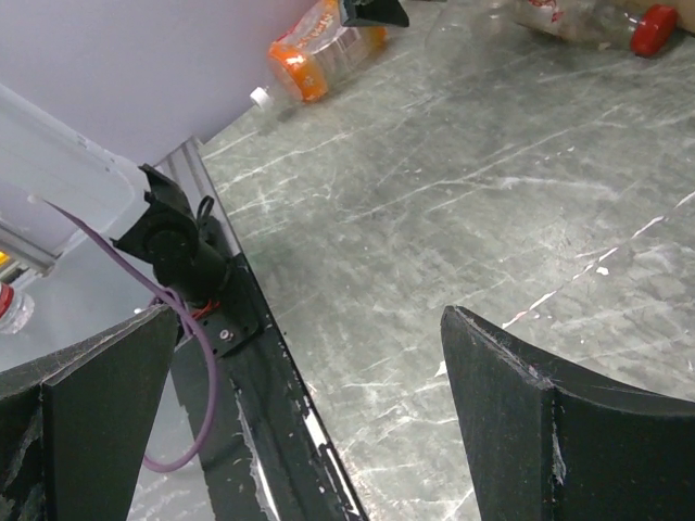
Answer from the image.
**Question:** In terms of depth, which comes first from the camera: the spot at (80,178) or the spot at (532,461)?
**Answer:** Comparing the spot at (80,178) and the spot at (532,461), the smaller distance from the camera belongs to the spot at (532,461).

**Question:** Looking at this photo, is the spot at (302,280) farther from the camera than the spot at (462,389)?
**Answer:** yep

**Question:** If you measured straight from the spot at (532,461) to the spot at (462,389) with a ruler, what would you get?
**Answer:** The spot at (532,461) and the spot at (462,389) are 4.2cm apart.

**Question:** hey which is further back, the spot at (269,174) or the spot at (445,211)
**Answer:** Depth comparison of the spot at (269,174) and the spot at (445,211): the farther is the spot at (269,174).

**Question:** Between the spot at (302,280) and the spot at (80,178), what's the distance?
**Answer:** The estimated distance from the spot at (80,178) to the spot at (302,280) is 22.5cm.

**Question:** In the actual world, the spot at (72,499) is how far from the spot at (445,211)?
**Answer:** As the crow flies, the spot at (72,499) to the spot at (445,211) is 41.2cm.

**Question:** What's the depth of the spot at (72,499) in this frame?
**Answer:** The spot at (72,499) lies at roughly 8.9cm from the camera.

